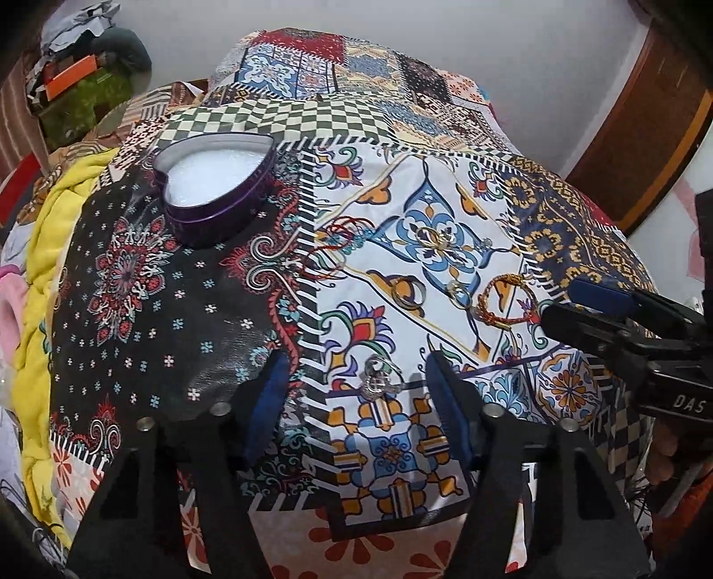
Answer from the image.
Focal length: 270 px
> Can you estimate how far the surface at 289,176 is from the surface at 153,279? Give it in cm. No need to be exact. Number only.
14
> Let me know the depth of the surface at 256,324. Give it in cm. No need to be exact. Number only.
13
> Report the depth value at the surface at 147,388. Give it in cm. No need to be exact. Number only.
10
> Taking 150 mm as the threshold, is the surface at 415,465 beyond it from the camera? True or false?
False.
